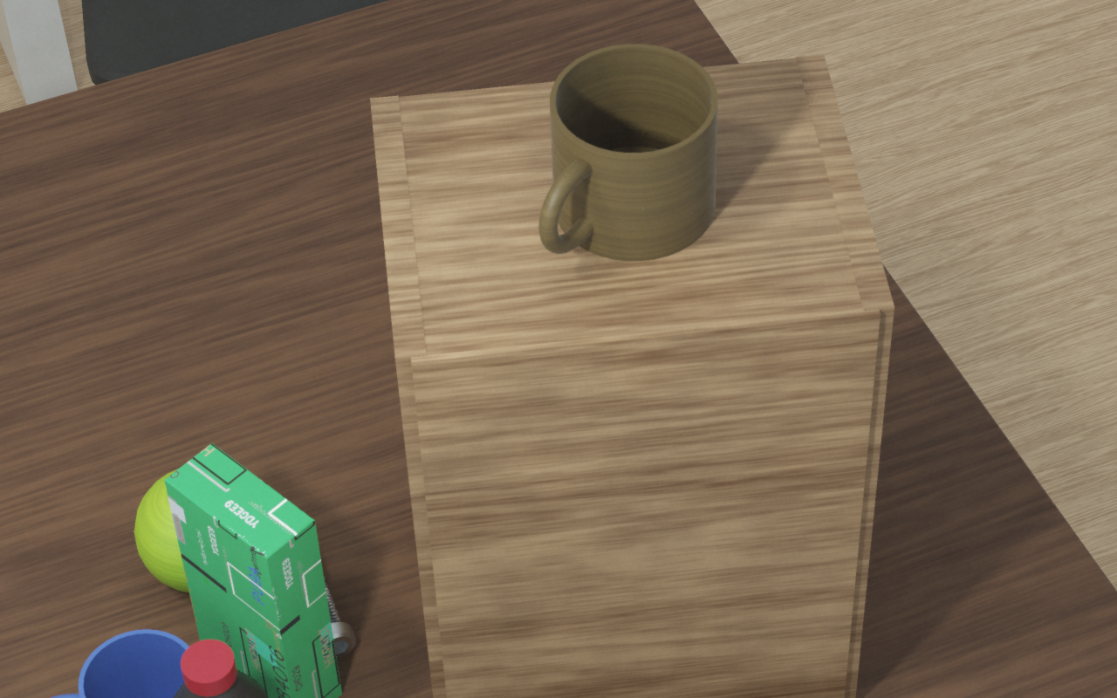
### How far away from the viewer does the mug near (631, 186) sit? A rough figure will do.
1.3 metres

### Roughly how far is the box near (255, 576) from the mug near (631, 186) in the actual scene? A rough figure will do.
0.4 metres

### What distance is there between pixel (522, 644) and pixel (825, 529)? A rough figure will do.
0.2 metres

